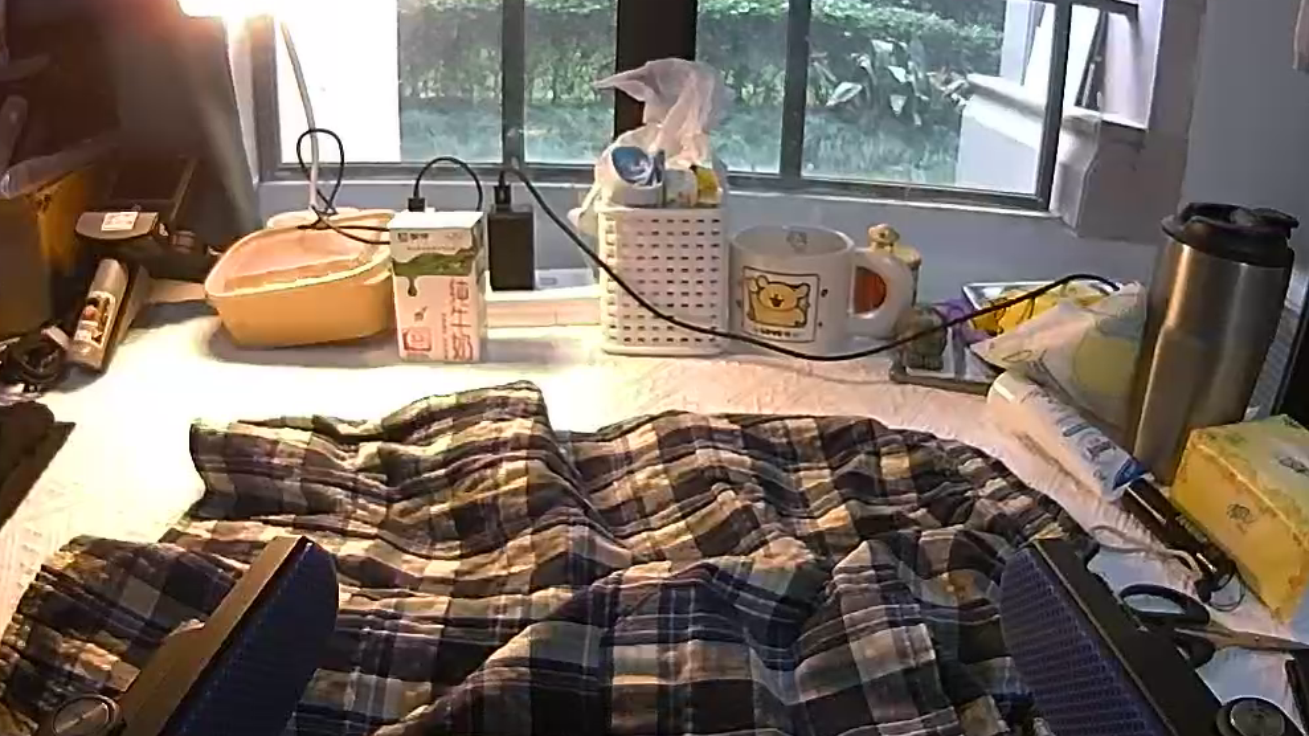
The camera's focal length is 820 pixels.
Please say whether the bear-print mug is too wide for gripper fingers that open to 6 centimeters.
Yep.

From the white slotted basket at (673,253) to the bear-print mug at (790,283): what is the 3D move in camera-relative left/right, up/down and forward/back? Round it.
Right 9 centimeters, down 2 centimeters, forward 1 centimeter.

